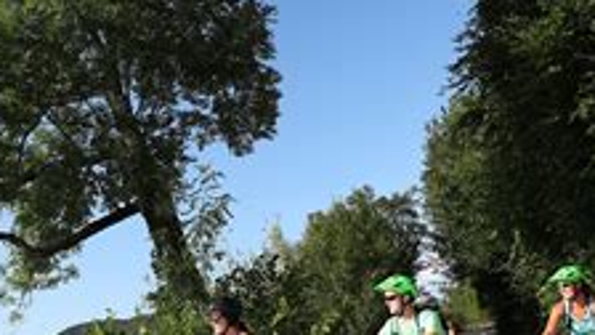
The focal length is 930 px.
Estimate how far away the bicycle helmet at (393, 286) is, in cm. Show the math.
Edges: (374, 287), (418, 292)
Actual size ≈ 35.1 cm
Size in the image = √((418 - 374)² + (292 - 287)²) = 44 px
Depth = focal length × actual size / size in the image = 930 × 35.1 / 44 = 741.9 cm
